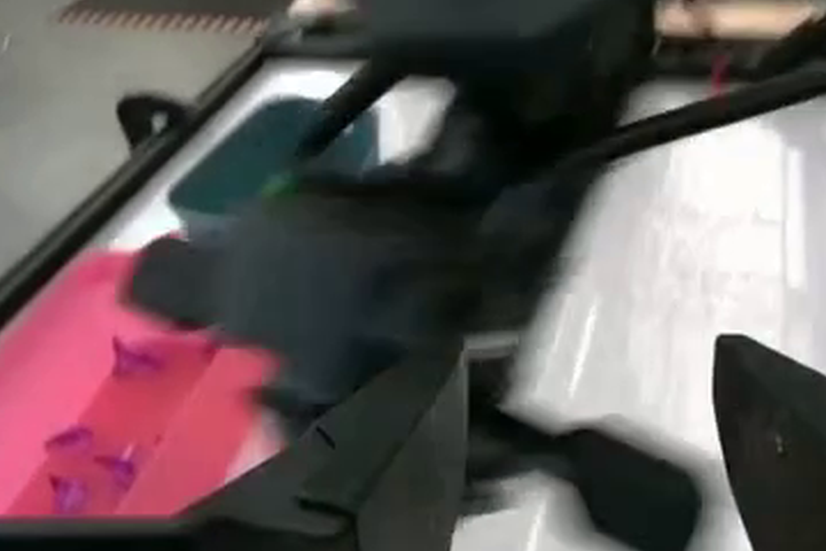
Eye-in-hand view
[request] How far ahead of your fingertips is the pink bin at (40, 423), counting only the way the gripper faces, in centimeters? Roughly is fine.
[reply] 25
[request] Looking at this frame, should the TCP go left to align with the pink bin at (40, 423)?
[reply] Yes
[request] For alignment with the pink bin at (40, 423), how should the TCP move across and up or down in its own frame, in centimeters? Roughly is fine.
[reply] 28 to the left, 18 down
